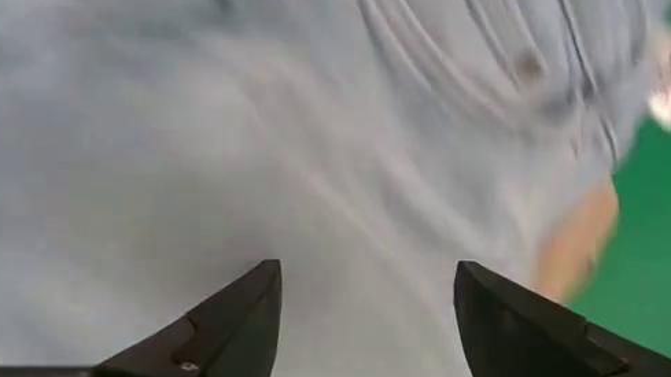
In terms of distance to the camera, which is greater: pixel <236, 374> or pixel <468, 344>?
Pixel <468, 344>.
In terms of distance to the camera, which is greater: pixel <268, 373> or pixel <225, 357>?
Pixel <268, 373>.
In terms of distance to the camera, which is greater: pixel <630, 328> or pixel <505, 300>?
Pixel <630, 328>.
Range to pixel <246, 363>? Round it.
Approx. 0.07 meters.
Give the 3D distance separating pixel <505, 300> and pixel <236, 374>. Round it.
Approx. 0.05 meters.
Could you tell me how far apart pixel <246, 363> and pixel <630, 328> really are? Round it.
Approx. 0.32 meters.
